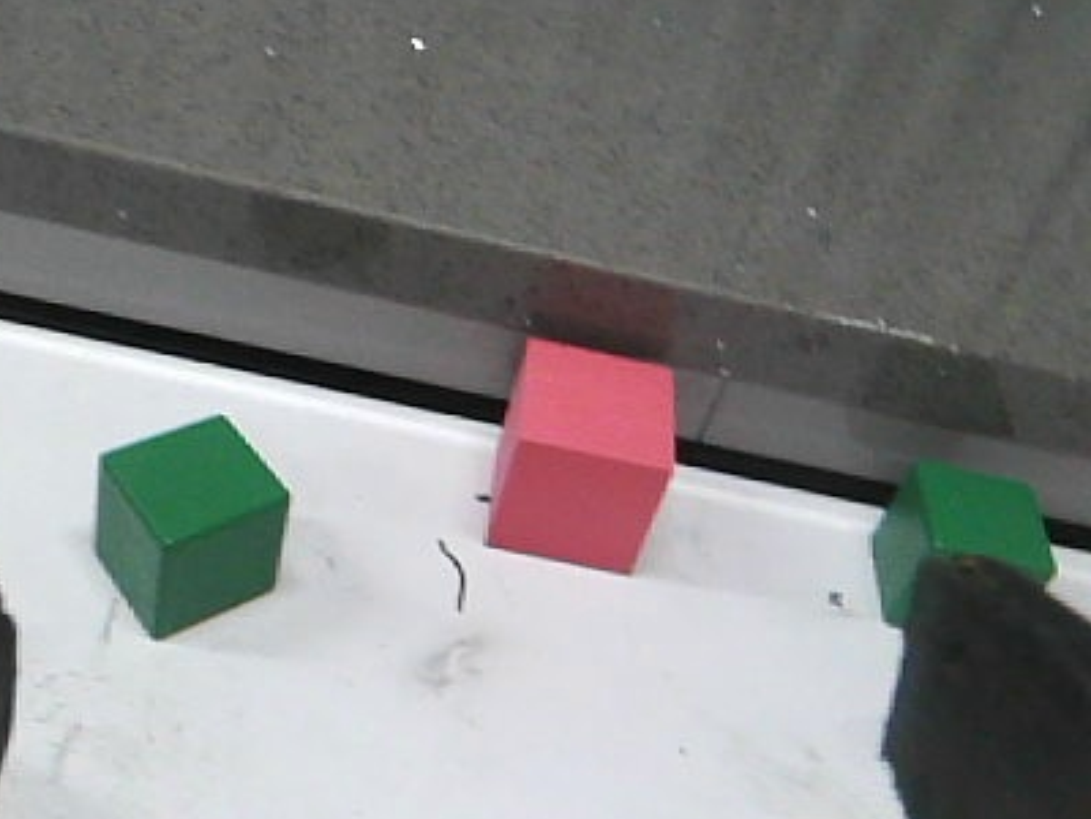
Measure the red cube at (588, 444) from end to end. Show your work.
True size ≈ 8.1 cm
Edges: (564, 561), (607, 355)
Size in pixels = √((607 − 564)² + (561 − 355)²) = 210 px
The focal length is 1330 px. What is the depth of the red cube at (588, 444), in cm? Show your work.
Distance = focal length × true size ÷ size in pixels = 1330 × 8.1 ÷ 210 = 51.3 cm
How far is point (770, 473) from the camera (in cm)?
58.2
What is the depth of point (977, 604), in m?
0.09
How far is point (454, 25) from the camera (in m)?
0.66
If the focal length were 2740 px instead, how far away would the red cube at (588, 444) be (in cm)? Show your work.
Distance = focal length × true size ÷ size in pixels = 2740 × 8.1 ÷ 210 = 105.7 cm
